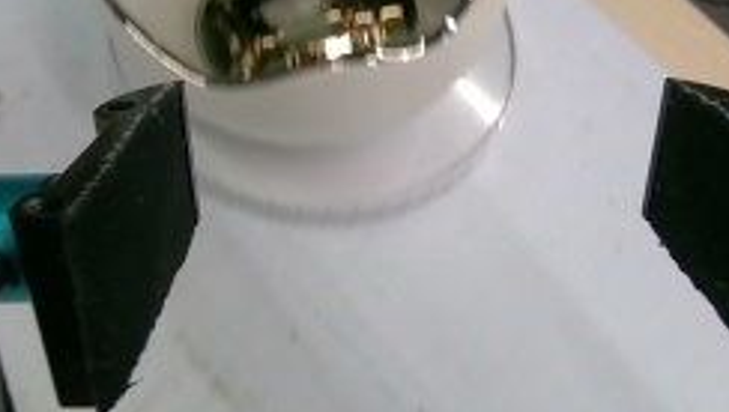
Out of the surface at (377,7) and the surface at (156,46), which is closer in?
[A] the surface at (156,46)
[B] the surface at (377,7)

A

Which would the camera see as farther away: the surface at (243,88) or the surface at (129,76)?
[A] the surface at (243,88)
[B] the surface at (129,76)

B

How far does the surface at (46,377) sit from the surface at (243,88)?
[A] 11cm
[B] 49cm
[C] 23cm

A

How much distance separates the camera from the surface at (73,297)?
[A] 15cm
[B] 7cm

B

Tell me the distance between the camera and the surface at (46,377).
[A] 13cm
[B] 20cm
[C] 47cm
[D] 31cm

B

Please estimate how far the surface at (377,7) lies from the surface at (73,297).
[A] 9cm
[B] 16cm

B

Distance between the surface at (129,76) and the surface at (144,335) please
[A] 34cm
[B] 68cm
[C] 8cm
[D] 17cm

D

